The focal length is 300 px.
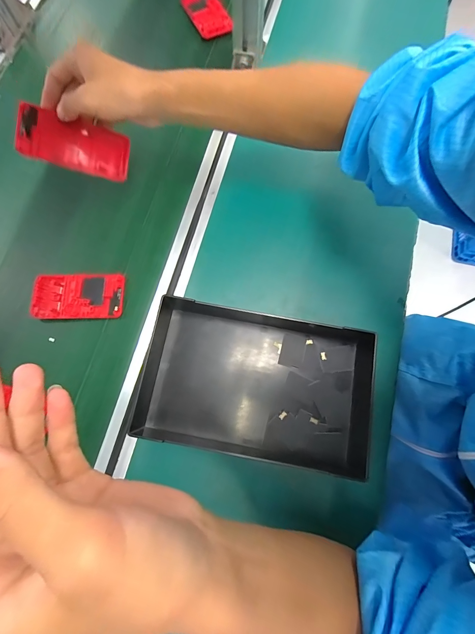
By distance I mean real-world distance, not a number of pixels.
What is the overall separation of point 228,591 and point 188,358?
253 mm

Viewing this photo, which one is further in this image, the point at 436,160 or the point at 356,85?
the point at 356,85

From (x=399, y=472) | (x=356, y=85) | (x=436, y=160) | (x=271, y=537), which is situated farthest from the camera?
(x=399, y=472)

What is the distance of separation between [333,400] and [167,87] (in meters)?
0.404

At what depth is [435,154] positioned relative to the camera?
24.8cm

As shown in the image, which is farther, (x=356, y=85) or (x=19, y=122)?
(x=19, y=122)

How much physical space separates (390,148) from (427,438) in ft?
1.108

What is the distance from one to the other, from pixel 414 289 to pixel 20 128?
1.084 metres

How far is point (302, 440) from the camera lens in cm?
35.3

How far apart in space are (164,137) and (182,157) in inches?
1.41

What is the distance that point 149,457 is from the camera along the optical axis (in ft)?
1.149

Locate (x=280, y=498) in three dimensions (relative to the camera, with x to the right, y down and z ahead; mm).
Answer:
(52, 217, 354)

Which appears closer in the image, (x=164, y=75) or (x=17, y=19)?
(x=164, y=75)

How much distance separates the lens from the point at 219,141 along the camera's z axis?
0.383 m

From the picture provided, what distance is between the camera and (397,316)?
0.408 m

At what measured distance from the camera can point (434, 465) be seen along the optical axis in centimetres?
37.0

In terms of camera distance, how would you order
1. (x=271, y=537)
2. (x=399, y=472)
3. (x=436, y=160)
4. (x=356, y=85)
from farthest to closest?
(x=399, y=472), (x=356, y=85), (x=436, y=160), (x=271, y=537)

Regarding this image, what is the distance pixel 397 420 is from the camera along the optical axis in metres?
0.400

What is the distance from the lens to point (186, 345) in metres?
0.383

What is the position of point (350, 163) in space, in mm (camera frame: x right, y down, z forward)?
(126, -171, 330)

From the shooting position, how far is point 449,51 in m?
0.247

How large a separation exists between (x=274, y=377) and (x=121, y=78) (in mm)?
375

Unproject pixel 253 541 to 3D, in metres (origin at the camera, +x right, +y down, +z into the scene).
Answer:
(0.010, 0.146, 0.192)
